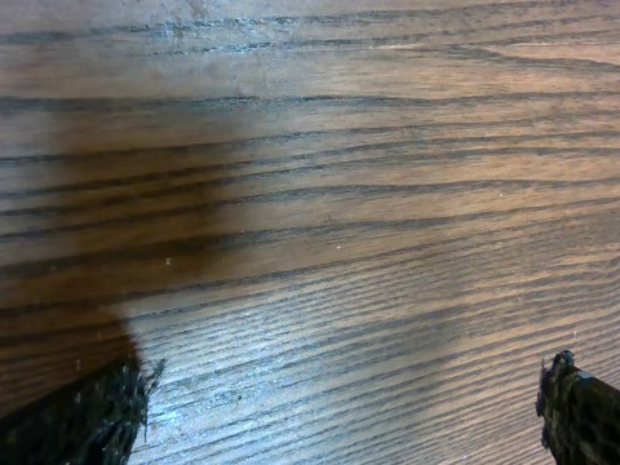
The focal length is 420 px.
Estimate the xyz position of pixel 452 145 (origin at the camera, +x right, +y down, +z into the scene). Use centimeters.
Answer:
(3.9, -2.4, 11.3)

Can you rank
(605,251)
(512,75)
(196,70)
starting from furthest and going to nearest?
(605,251)
(512,75)
(196,70)

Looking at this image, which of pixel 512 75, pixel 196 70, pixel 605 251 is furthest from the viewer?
pixel 605 251

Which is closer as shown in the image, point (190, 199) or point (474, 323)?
point (190, 199)

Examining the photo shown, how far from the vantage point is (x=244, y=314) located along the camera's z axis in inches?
4.18

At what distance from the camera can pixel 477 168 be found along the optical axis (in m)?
0.12

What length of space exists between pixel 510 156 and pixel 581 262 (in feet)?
0.17

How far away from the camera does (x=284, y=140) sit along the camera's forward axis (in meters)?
0.10

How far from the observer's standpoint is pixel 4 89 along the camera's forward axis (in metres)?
0.08

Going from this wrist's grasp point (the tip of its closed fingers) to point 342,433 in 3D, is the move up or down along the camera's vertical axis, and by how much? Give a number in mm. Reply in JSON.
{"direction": "down", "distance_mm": 26}

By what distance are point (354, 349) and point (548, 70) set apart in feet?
0.32

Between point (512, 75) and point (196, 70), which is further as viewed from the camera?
point (512, 75)

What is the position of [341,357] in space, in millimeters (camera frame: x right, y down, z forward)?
(9, 35, 117)

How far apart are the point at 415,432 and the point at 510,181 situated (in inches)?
3.34

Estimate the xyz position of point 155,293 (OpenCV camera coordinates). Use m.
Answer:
(-0.035, 0.014, 0.099)

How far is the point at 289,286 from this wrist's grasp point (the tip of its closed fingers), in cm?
2.7

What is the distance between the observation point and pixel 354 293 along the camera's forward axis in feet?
0.37

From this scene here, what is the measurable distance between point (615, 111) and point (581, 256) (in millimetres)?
49

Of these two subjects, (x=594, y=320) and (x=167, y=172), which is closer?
(x=167, y=172)

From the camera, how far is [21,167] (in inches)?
3.39

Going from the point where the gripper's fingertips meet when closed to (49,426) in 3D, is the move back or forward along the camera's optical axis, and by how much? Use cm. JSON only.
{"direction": "back", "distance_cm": 2.4}

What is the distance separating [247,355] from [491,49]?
10.4 cm

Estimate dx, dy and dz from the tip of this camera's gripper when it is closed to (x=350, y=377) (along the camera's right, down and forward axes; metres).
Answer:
(0.004, 0.008, 0.025)

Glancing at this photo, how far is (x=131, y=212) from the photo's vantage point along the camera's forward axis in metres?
0.09

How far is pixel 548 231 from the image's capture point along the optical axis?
13.0 centimetres

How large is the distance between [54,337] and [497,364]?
0.13 metres

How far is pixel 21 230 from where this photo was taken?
0.290 feet
